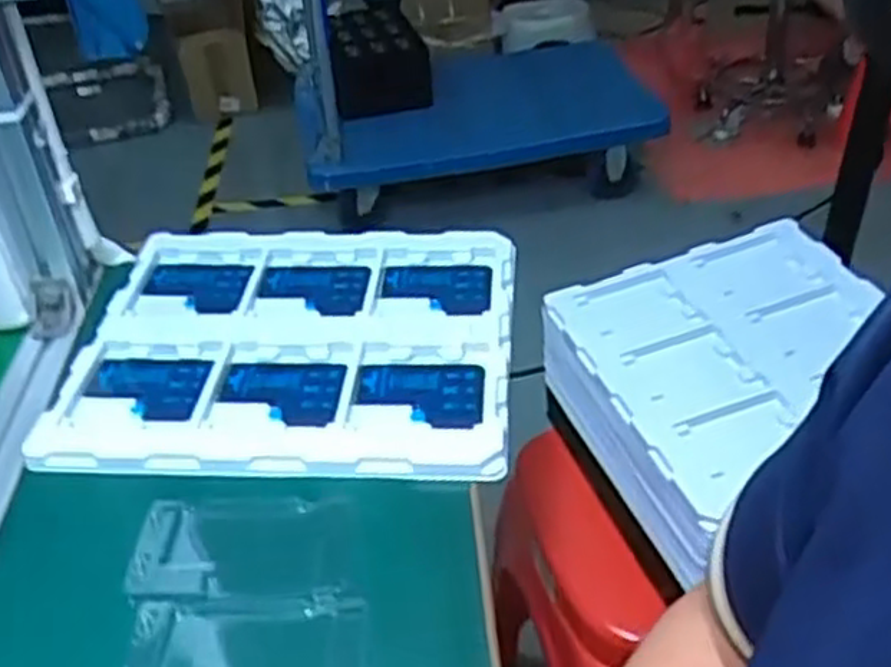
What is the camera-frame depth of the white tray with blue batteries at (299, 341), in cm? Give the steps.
Edge pixels: (22, 444), (508, 453)
Real size across the view ≈ 36.9 cm
Apparent size = √((508 − 22)² + (453 − 444)²) = 486 px
Focal length ≈ 960 px
Distance from the camera = focal length × real size / apparent size = 960 × 36.9 / 486 = 72.9 cm
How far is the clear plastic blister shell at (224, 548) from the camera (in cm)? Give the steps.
Edge pixels: (133, 551), (352, 542)
Real size across the view ≈ 13.2 cm
Apparent size = √((352 − 133)² + (551 − 542)²) = 219 px
Distance from the camera = focal length × real size / apparent size = 960 × 13.2 / 219 = 57.9 cm
